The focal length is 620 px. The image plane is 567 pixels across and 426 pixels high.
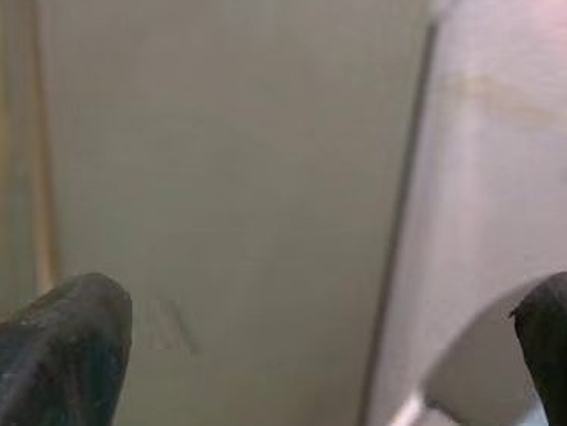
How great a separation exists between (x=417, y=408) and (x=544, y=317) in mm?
530

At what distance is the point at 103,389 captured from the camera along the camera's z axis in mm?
85

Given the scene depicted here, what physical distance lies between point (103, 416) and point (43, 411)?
0.021m

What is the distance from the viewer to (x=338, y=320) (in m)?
0.801

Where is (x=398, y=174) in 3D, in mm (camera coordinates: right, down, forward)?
(141, -46, 778)

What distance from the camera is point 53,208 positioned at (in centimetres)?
53.5

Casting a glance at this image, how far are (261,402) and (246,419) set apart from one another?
0.028 meters

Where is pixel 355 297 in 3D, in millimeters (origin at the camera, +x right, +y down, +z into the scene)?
(93, 109, 805)

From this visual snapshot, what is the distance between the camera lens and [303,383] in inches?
31.49

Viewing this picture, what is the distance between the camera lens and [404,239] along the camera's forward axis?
2.637 feet

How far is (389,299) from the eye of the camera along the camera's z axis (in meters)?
0.829

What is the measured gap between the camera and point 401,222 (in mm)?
803

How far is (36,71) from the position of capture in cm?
49.9

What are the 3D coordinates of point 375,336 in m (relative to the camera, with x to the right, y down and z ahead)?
(0.124, 0.166, 0.838)

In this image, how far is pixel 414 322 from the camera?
0.801 metres
